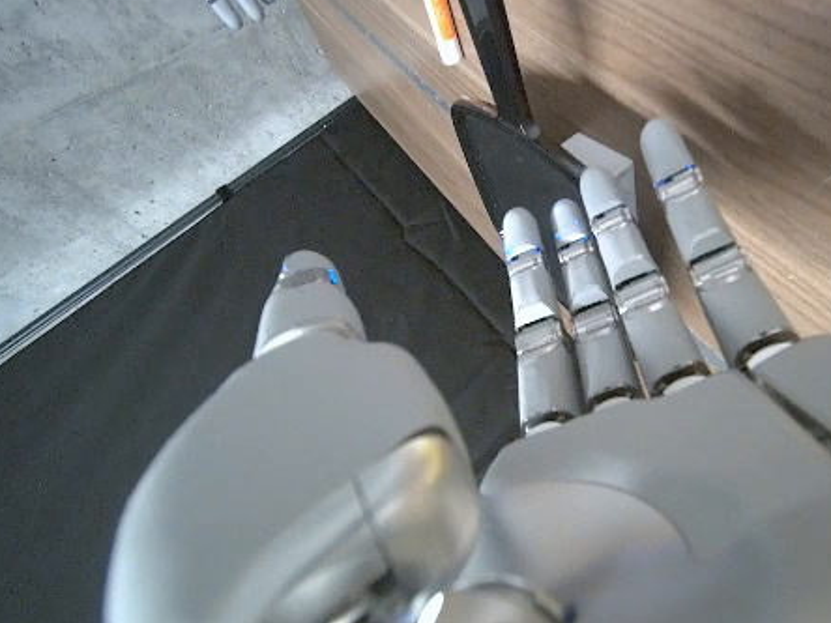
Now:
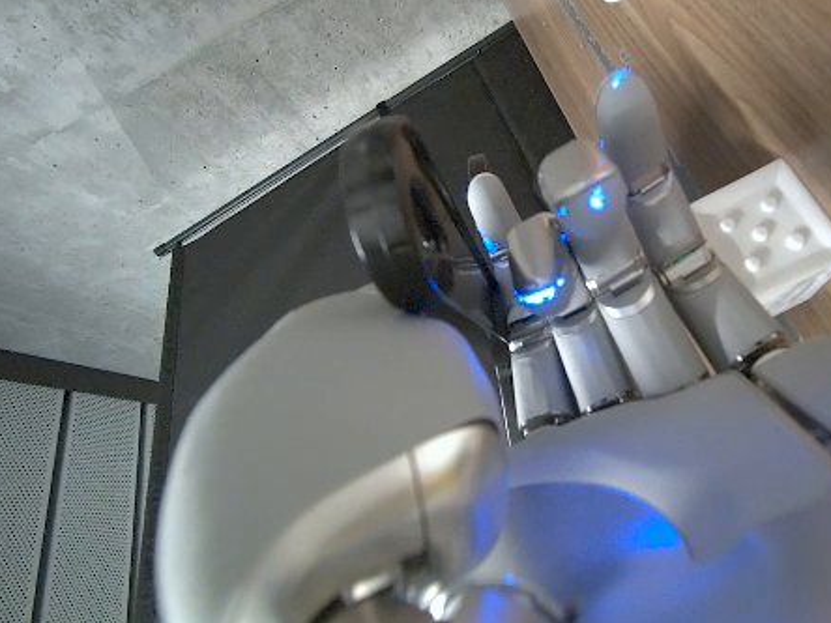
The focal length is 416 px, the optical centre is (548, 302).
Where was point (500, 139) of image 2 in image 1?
[363, 200]
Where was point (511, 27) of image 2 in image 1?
[354, 101]
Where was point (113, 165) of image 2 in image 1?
out of view
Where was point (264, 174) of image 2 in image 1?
[73, 288]
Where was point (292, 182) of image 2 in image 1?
[117, 287]
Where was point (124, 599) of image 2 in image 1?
out of view
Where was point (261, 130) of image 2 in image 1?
[64, 236]
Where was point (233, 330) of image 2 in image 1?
[56, 473]
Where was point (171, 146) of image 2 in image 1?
out of view
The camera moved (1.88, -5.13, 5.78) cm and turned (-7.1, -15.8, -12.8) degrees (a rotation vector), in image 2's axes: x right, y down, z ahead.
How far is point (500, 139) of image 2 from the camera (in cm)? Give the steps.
Same point in image 1: (363, 200)
Lens distortion: small, but non-square pixels can throw off triangulation
Estimated depth ≈ 77.9 cm
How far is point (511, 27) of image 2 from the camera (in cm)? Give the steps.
Same point in image 1: (354, 101)
Lens distortion: small, but non-square pixels can throw off triangulation
Estimated depth ≈ 90.1 cm
